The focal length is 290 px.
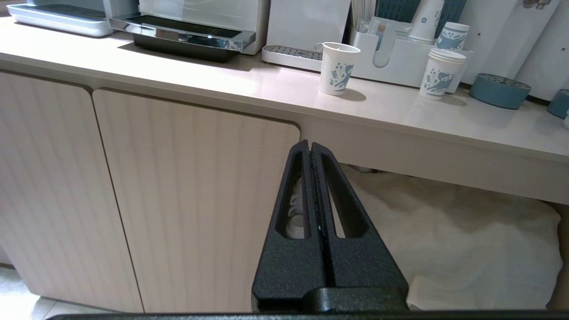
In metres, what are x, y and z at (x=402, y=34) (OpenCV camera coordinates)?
(0.270, -0.292, 0.661)

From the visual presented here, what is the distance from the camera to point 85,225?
773 mm

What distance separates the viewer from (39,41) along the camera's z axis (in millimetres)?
619

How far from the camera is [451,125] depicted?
55.3 centimetres

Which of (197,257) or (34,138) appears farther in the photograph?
(197,257)

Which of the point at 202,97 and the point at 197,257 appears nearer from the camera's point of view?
the point at 202,97

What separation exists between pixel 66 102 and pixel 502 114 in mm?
930

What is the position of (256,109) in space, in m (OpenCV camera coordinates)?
(-0.052, -0.099, 0.541)

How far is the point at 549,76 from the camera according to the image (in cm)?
74.6

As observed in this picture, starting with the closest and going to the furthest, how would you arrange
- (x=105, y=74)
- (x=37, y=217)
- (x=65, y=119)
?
(x=105, y=74) < (x=65, y=119) < (x=37, y=217)

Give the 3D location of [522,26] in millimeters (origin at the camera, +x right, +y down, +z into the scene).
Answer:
(576, -331, 701)

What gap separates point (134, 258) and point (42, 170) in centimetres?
32.5

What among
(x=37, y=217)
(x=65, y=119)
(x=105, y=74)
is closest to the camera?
(x=105, y=74)

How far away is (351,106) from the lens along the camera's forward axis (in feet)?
1.825

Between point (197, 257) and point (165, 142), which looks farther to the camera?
point (197, 257)

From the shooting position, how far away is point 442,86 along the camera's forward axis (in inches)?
25.65

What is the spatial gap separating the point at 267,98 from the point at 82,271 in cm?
83.8

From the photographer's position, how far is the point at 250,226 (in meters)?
0.696

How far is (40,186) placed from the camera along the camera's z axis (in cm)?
71.4

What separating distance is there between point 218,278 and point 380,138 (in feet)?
1.945

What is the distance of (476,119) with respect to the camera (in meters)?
0.599

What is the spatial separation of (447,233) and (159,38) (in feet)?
2.817

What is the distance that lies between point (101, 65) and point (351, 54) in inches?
18.60
